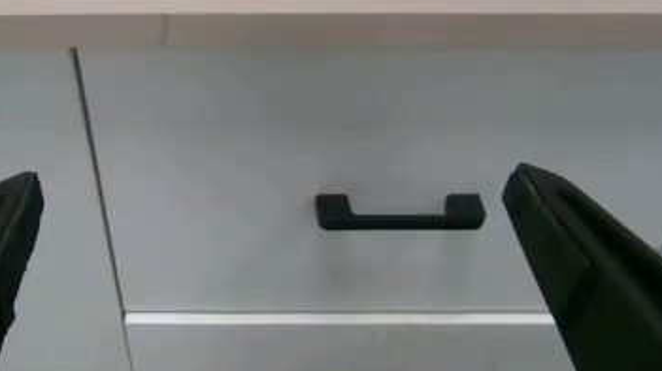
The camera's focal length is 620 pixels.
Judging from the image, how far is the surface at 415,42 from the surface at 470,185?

approx 11.8 centimeters

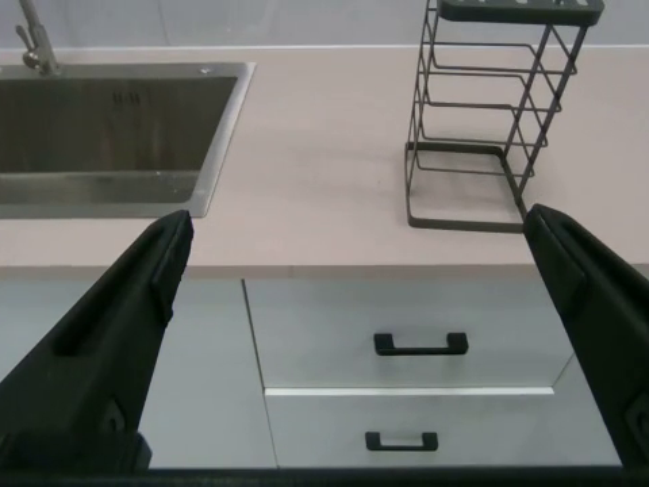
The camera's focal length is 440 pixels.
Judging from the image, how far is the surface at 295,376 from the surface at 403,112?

approx 39.1 centimeters

